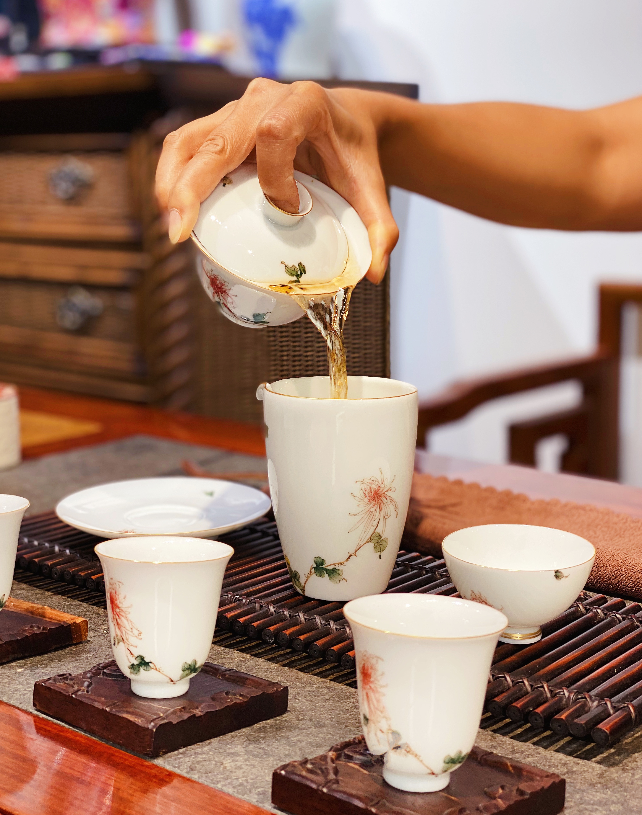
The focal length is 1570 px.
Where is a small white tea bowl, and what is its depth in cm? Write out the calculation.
Pixel: (421, 680)
Edges: (420, 791), (423, 594)
Span in pixels = sqrt((423 - 420)**2 + (791 - 594)**2) = 197 px
Real span ~ 7.5 cm
Depth = focal length * real span / span in pixels = 1570 * 7.5 / 197 = 59.8 cm
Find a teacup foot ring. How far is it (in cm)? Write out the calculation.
Pixel: (416, 781)
Edges: (383, 778), (448, 783)
Span in pixels = sqrt((448 - 383)**2 + (783 - 778)**2) = 65 px
Real span ~ 2.5 cm
Depth = focal length * real span / span in pixels = 1570 * 2.5 / 65 = 60.4 cm
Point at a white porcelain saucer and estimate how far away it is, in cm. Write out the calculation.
Pixel: (163, 507)
Edges: (55, 510), (270, 503)
Span in pixels = sqrt((270 - 55)**2 + (510 - 503)**2) = 215 px
Real span ~ 12.9 cm
Depth = focal length * real span / span in pixels = 1570 * 12.9 / 215 = 94.2 cm
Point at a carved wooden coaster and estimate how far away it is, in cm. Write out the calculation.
Pixel: (158, 717)
Edges: (33, 705), (285, 707)
Span in pixels = sqrt((285 - 33)**2 + (707 - 705)**2) = 252 px
Real span ~ 10.8 cm
Depth = focal length * real span / span in pixels = 1570 * 10.8 / 252 = 67.3 cm
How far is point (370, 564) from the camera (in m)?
0.808
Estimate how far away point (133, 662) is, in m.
0.671
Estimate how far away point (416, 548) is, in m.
0.905
